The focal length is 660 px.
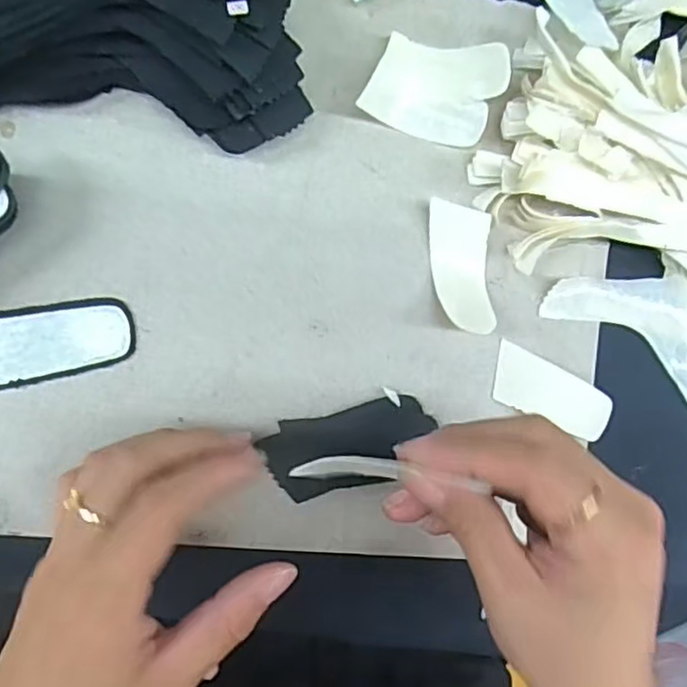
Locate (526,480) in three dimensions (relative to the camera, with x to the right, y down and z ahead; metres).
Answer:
(0.057, 0.043, 0.206)

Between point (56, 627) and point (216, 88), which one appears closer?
point (56, 627)

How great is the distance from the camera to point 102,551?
8.54 inches

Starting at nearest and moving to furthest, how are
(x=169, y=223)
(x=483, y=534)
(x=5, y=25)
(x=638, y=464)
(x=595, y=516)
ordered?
1. (x=595, y=516)
2. (x=483, y=534)
3. (x=5, y=25)
4. (x=169, y=223)
5. (x=638, y=464)

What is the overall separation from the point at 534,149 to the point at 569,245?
0.168 feet

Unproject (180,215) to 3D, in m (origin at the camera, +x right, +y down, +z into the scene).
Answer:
(-0.073, -0.058, 0.296)

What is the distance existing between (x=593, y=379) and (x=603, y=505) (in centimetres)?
13.7

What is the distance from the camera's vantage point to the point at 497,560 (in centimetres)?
22.3

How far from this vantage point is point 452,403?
1.037 ft

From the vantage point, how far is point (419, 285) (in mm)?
314

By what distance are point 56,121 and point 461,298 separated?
0.198m

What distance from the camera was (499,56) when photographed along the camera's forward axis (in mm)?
297

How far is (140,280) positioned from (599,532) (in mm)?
210

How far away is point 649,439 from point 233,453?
21.6 cm

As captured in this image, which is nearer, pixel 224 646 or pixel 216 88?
pixel 224 646

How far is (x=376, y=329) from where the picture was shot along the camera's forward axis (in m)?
0.310

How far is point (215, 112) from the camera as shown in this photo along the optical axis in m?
0.279

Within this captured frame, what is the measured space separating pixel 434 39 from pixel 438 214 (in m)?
0.085

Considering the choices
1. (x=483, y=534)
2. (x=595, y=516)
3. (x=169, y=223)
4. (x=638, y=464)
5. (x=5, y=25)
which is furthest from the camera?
(x=638, y=464)

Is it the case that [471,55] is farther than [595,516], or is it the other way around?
[471,55]

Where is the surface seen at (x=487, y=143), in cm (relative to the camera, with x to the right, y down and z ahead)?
(7.0, -9.6, 31.8)

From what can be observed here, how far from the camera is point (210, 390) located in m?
0.298

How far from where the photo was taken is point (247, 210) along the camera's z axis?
0.987ft
